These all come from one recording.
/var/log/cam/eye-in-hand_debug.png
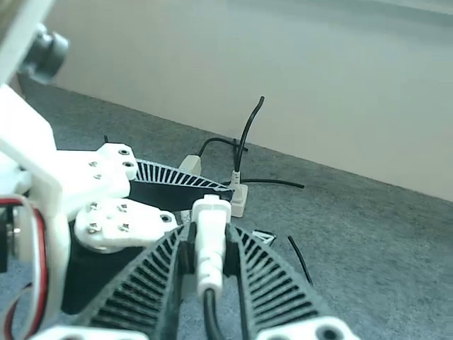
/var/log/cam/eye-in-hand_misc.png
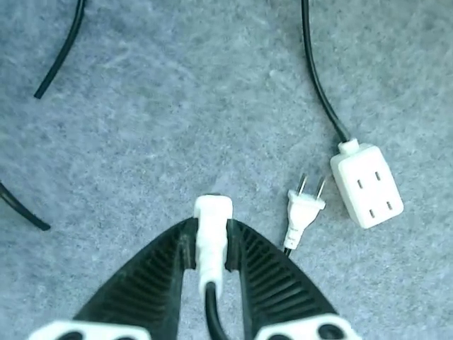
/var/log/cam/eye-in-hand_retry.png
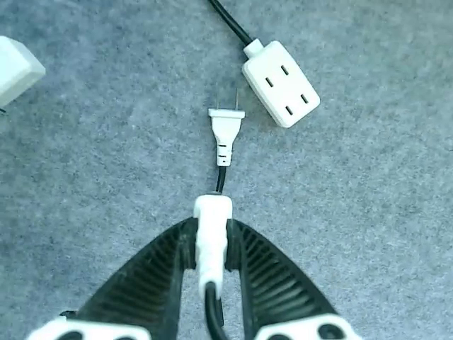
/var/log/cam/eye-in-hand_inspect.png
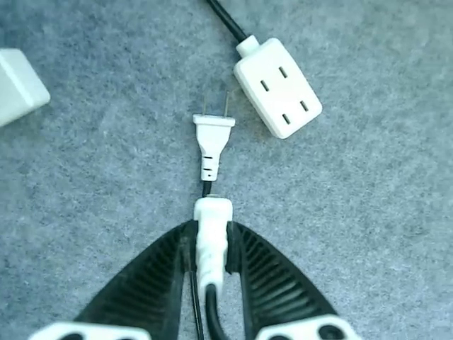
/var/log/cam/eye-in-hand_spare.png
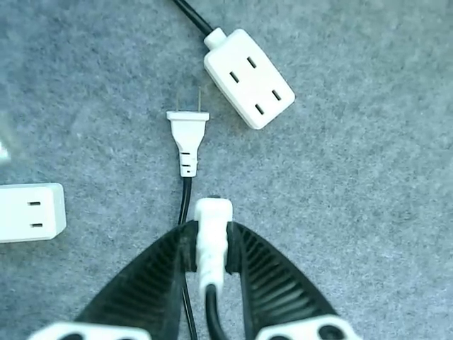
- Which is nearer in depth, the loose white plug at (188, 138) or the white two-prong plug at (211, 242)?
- The white two-prong plug
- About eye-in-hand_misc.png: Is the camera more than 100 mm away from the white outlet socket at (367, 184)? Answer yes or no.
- Yes
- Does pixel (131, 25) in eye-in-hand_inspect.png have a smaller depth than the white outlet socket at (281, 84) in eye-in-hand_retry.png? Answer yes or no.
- Yes
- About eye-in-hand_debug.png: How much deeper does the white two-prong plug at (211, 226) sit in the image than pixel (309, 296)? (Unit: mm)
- 36 mm
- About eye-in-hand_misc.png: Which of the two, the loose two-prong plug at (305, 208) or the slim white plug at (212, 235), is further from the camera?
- The loose two-prong plug
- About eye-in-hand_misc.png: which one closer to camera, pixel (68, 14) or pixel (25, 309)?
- Pixel (68, 14)
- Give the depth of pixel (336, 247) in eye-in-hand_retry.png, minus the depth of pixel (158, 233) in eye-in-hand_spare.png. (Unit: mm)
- 53 mm
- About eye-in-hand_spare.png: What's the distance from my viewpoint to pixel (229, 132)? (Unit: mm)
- 199 mm
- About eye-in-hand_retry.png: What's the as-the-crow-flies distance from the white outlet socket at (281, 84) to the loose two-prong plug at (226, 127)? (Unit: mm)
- 45 mm
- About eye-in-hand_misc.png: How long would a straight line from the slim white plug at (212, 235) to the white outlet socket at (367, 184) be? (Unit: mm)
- 122 mm
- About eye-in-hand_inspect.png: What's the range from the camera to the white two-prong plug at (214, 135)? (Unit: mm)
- 185 mm
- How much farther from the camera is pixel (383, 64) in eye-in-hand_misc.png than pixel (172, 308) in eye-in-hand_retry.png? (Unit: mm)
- 114 mm
